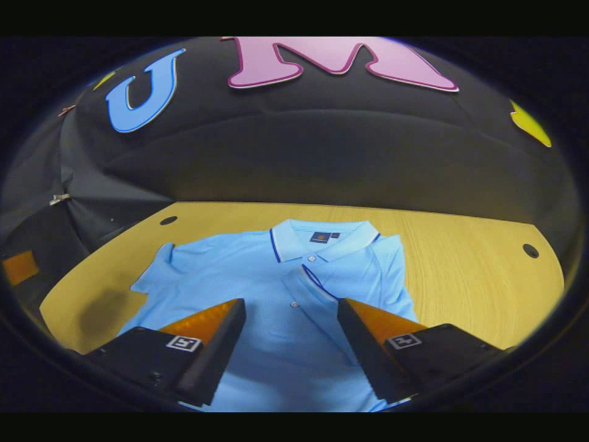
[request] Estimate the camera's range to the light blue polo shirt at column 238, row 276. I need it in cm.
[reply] 22 centimeters from the camera.
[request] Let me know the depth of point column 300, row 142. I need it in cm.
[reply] The depth is 32 centimeters.
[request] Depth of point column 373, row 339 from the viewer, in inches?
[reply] The depth is 3 inches.
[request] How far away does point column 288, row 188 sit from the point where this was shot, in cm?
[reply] Roughly 40 centimeters.
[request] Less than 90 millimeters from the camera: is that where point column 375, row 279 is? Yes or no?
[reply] no
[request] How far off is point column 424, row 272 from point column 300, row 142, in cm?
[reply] My estimate is 32 centimeters.
